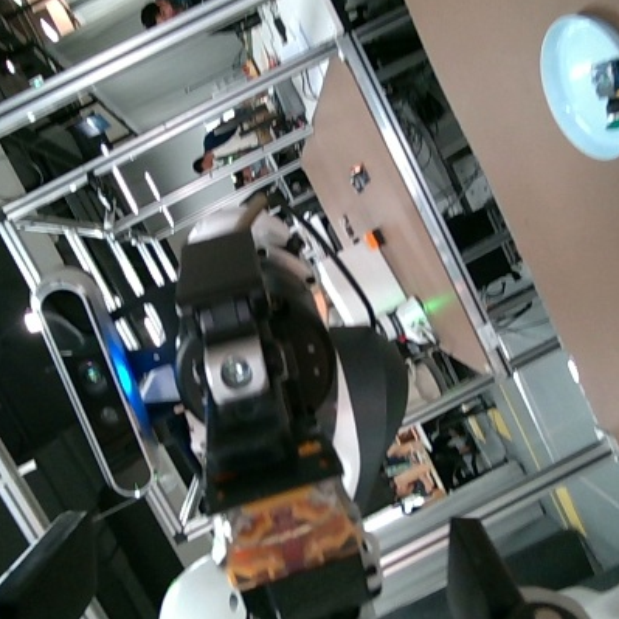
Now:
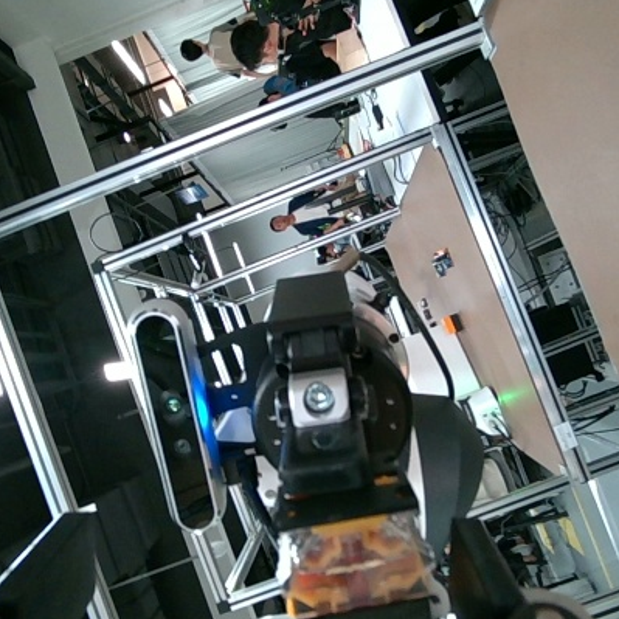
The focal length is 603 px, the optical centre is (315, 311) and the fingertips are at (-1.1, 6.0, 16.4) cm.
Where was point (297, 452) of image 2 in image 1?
[219, 428]
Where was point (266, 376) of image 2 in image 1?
[183, 337]
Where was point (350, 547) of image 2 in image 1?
[280, 519]
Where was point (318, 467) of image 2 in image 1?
[242, 444]
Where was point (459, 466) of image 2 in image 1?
[386, 390]
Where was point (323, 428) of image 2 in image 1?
[243, 401]
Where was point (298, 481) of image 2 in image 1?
[223, 463]
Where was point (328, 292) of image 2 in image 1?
[235, 257]
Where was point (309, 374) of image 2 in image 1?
[224, 346]
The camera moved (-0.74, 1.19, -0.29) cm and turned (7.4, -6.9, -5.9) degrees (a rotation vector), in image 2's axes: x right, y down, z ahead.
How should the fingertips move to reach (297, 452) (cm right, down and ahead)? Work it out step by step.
In image 1: (219, 428)
Lens distortion: small
Without the rotation = (219, 428) rotated by (-7.4, 6.9, 5.9) degrees = (275, 502)
Parallax in y = 502 - 452 = 50 px
Pixels from centre = 502 - 311 = 191 px
Depth = (focal length * move down - pixels from centre * move ahead) / parallax = (603 * 1.19 - 191 * (-0.29)) / 50 = (717.57 - (-55.39)) / 50 = 772.96 / 50 = 15.5 cm
Right of the camera = (x - centre x) * depth / focal length = (297 - 315) * 15.5 / 603 = -0.5 cm
Down from the camera = (y - centre y) * depth / focal length = (452 - 311) * 15.5 / 603 = 3.6 cm
From the fingertips = (right, down, depth) - fingertips = (-0.5, 3.6, 15.5) - (-1.1, 6.0, 16.4) = (0.6, -2.4, -0.9) cm
Between the fingers? no
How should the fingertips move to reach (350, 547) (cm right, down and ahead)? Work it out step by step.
In image 1: (280, 519)
Lens distortion: small
Without the rotation = (280, 519) rotated by (-7.4, 6.9, 5.9) degrees = (326, 609)
Parallax in y = 609 - 547 = 62 px
Pixels from centre = 609 - 311 = 298 px
Depth = (focal length * move down - pixels from centre * move ahead) / parallax = (603 * 1.19 - 298 * (-0.29)) / 62 = (717.57 - (-86.42)) / 62 = 803.99 / 62 = 13.0 cm
Right of the camera = (x - centre x) * depth / focal length = (350 - 315) * 13.0 / 603 = 0.8 cm
Down from the camera = (y - centre y) * depth / focal length = (547 - 311) * 13.0 / 603 = 5.1 cm
From the fingertips = (right, down, depth) - fingertips = (0.8, 5.1, 13.0) - (-1.1, 6.0, 16.4) = (1.9, -0.9, -3.4) cm
Between the fingers? maybe
